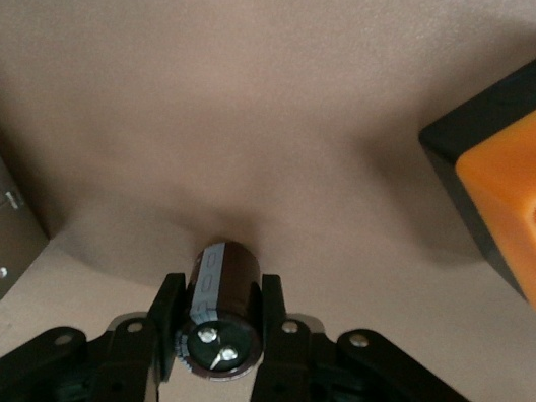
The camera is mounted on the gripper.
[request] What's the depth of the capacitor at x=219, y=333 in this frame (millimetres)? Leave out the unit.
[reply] 128
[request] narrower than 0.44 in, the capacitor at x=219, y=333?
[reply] No.
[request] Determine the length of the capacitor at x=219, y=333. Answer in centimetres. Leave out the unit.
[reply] 5.0
